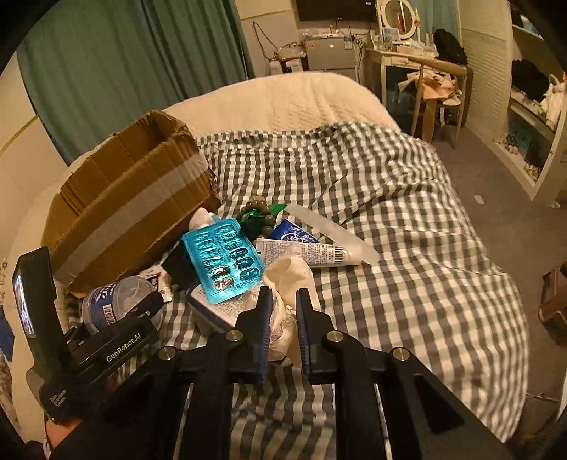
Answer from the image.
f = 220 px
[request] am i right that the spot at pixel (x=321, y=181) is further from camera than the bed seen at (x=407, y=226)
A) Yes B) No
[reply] A)
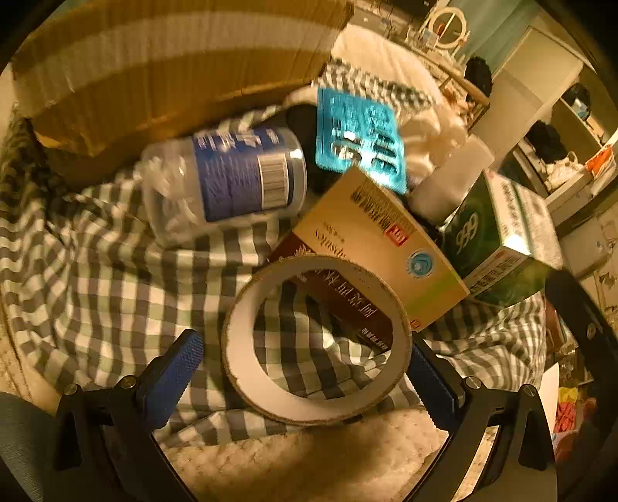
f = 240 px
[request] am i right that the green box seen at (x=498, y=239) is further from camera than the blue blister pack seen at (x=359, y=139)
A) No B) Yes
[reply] A)
